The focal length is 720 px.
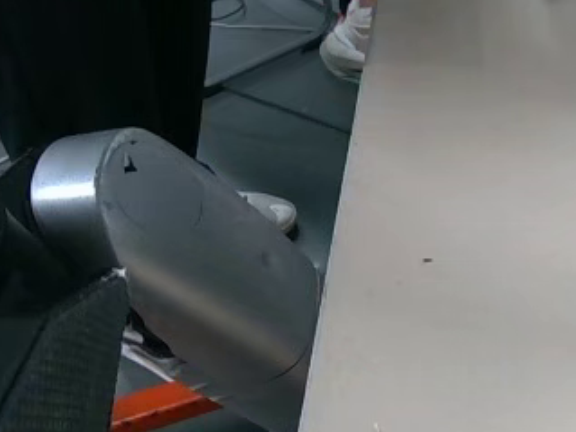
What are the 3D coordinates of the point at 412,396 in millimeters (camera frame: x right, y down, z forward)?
(21, 30, 117)

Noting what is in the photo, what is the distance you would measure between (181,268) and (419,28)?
18.8cm

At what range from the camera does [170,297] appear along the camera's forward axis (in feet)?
1.145

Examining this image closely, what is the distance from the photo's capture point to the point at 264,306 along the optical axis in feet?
1.284

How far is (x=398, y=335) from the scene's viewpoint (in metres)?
0.126

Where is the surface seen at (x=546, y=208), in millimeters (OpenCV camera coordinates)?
(53, -1, 145)

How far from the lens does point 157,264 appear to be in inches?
13.28

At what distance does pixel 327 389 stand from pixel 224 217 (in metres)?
0.259

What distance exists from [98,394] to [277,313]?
1.031ft

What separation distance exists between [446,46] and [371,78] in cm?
2.5

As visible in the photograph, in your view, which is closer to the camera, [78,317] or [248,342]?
[78,317]

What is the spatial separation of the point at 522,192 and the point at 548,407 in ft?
0.168

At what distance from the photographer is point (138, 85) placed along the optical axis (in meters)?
0.804

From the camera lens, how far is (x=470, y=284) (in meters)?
0.132

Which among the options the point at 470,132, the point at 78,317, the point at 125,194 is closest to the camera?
the point at 78,317

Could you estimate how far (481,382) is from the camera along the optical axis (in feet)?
0.386

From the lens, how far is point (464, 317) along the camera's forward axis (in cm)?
12.7

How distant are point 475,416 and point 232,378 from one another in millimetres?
300

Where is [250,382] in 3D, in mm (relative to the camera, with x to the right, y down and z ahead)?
(-21, 94, 407)

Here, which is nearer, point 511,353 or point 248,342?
point 511,353

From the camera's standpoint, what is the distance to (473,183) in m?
0.153

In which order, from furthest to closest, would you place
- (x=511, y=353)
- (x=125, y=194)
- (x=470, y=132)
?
(x=125, y=194)
(x=470, y=132)
(x=511, y=353)
